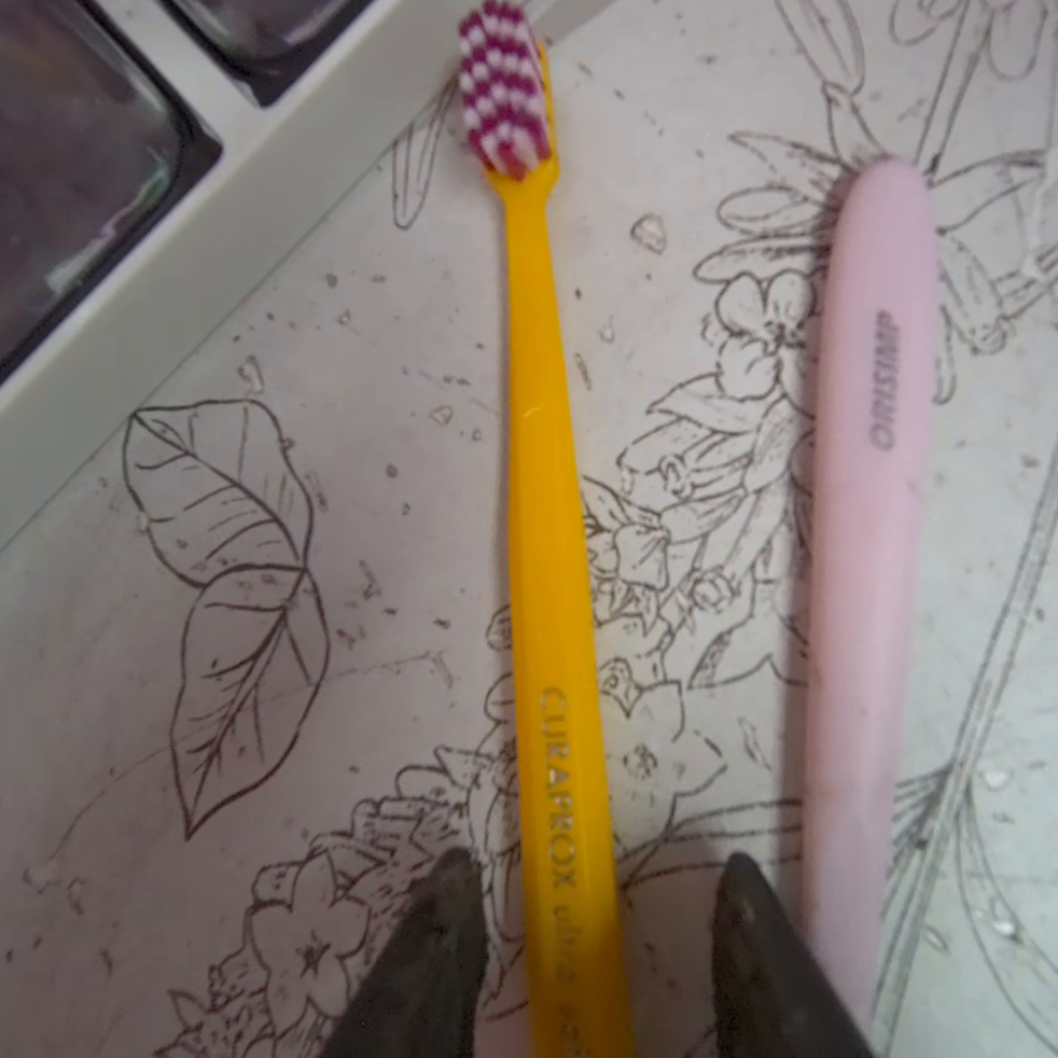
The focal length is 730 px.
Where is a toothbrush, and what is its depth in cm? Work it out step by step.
Position in the image: (875, 374)
Edge pixels: (810, 592), (913, 598)
Size in pixels = √((913 - 810)² + (598 - 592)²) = 103 px
True size ≈ 1.3 cm
Distance from the camera = focal length × true size / size in pixels = 730 × 1.3 / 103 = 9.2 cm
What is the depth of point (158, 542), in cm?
12.0
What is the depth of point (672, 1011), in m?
0.096
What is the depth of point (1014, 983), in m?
0.090
